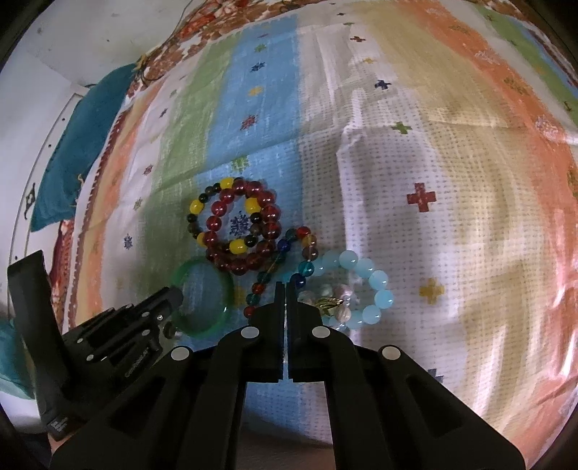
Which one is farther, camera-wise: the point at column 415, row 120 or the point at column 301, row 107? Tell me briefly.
The point at column 301, row 107 sits farther back.
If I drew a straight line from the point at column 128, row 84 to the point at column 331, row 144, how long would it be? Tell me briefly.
It's about 85.0 cm.
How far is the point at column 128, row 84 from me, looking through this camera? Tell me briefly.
50.0 cm or so.
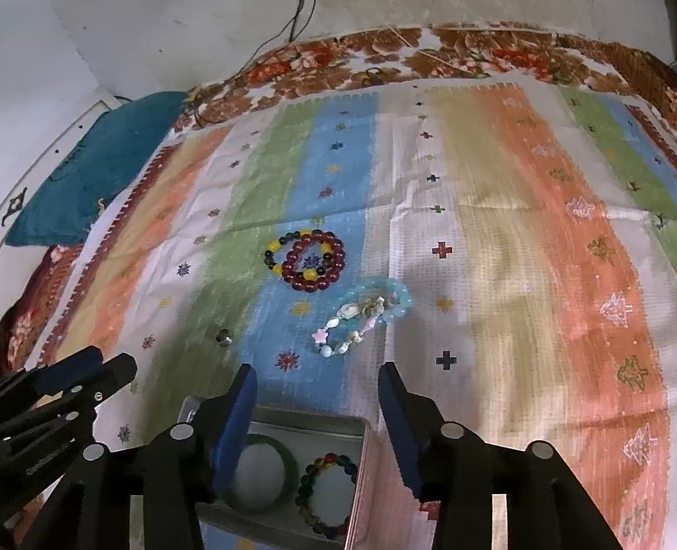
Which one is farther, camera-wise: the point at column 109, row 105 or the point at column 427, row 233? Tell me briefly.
The point at column 109, row 105 sits farther back.
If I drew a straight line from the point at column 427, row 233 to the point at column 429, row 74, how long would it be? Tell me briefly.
It's about 50.2 cm.
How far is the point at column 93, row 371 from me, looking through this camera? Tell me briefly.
12.7 cm or so.
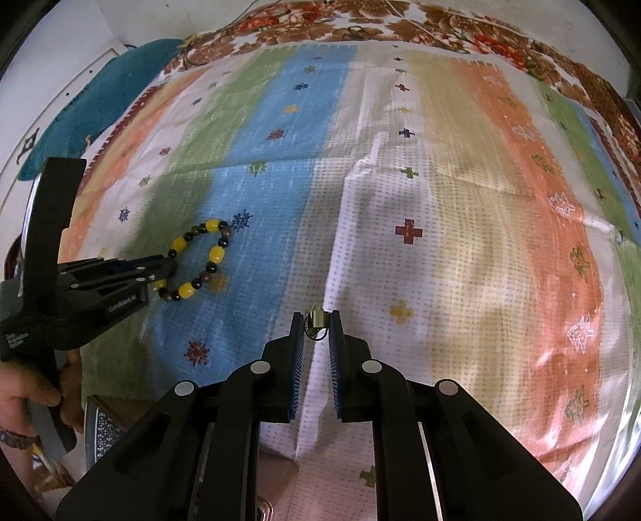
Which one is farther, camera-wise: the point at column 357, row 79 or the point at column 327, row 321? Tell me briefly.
The point at column 357, row 79 sits farther back.
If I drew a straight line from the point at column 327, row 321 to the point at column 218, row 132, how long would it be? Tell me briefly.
It's about 28.8 cm.
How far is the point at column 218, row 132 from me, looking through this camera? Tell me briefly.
27.4 cm or so.
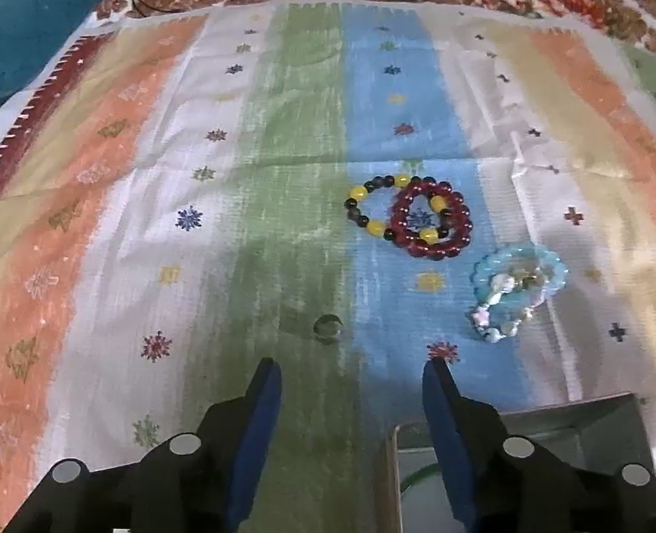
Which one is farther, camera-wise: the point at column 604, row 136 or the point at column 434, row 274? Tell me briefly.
The point at column 604, row 136 sits farther back.
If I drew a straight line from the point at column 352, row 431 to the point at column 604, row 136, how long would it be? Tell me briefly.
It's about 43.0 cm.
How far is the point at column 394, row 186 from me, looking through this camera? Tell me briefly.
34.5 cm or so.
